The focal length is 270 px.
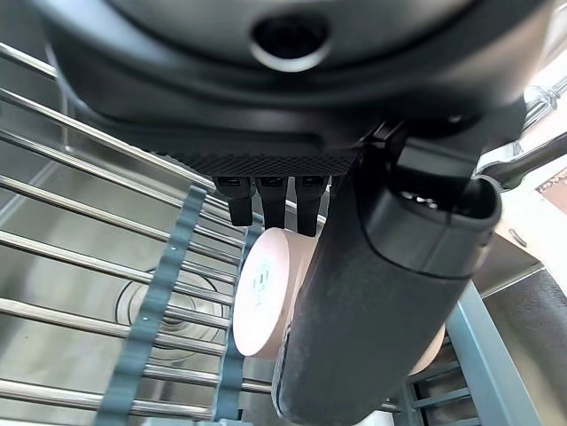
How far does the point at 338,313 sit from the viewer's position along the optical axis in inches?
2.91

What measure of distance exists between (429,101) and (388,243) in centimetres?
3.0

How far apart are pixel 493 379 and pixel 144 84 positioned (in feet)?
0.730

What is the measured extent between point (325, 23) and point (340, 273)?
5.3 cm

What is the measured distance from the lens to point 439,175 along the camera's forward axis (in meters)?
0.060

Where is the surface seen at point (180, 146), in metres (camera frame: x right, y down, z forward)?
(-0.028, -0.019, 0.066)

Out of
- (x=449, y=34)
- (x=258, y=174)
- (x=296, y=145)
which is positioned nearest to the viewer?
(x=449, y=34)

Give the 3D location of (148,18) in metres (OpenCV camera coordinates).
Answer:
(-0.023, -0.033, 0.042)

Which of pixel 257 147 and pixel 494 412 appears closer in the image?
pixel 257 147

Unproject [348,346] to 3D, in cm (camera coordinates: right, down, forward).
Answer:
(1.5, 3.5, 7.7)

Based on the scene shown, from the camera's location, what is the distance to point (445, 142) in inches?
2.26

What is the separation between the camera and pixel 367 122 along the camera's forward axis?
0.057 m

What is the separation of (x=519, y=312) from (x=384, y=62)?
1.908ft

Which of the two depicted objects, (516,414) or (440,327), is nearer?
(440,327)

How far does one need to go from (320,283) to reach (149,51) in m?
0.064

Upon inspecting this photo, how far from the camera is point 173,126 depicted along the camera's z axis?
0.059 meters

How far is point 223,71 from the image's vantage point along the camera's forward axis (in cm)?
4.9

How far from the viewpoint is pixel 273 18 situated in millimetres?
42

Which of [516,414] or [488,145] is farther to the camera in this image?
[516,414]

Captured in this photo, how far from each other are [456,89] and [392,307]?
0.163 feet

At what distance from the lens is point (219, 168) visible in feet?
0.312

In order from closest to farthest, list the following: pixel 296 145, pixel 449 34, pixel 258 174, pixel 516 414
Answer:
pixel 449 34, pixel 296 145, pixel 258 174, pixel 516 414

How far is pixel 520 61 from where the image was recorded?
0.047 metres
